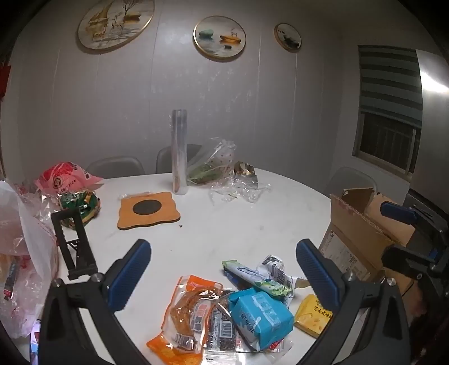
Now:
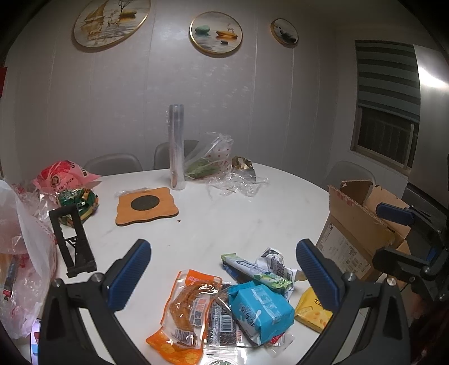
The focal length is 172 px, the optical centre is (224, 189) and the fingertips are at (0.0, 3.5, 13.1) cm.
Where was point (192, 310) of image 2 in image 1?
[192, 315]
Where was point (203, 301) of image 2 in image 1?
[204, 307]
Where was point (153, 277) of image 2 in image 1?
[155, 282]
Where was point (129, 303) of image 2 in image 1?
[129, 304]
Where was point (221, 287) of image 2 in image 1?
[222, 293]
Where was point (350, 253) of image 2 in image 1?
[351, 262]
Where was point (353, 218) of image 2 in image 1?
[354, 227]
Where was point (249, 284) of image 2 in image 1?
[250, 291]
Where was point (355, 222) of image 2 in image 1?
[355, 230]
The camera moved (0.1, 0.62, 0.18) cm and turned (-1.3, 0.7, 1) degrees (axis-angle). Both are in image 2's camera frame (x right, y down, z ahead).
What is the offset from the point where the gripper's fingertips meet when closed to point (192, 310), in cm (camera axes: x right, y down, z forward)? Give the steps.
Match in image 1: (192, 315)
Lens distortion: too large to triangulate
Depth by eye ≈ 21.5 cm
Right of the camera ≈ -4.9 cm
Down from the camera ≈ 18.6 cm
From the fingertips = (right, down, depth) - fingertips = (-4.9, 18.6, 21.5) - (0.0, 3.5, 13.1) = (-4.9, 15.1, 8.4) cm
Between the fingers? no
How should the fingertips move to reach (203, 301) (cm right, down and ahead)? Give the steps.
Match in image 1: (204, 307)
Lens distortion: too large to triangulate
Depth by eye ≈ 22.6 cm
Right of the camera ≈ -3.2 cm
Down from the camera ≈ 17.4 cm
From the fingertips = (right, down, depth) - fingertips = (-3.2, 17.4, 22.6) - (0.0, 3.5, 13.1) = (-3.2, 13.9, 9.5) cm
Between the fingers? no
